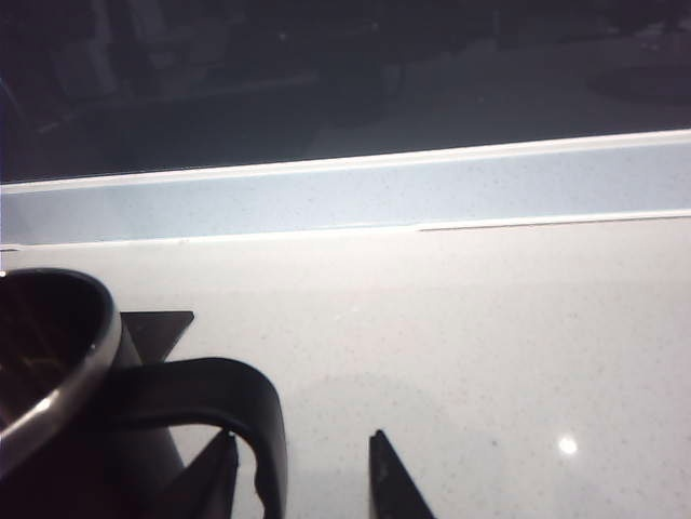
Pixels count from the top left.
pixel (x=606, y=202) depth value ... 356 mm
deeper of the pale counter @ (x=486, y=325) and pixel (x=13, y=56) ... pixel (x=13, y=56)
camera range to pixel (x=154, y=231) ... 414 mm
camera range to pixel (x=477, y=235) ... 366 mm
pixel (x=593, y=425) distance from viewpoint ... 205 mm
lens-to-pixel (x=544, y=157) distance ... 346 mm
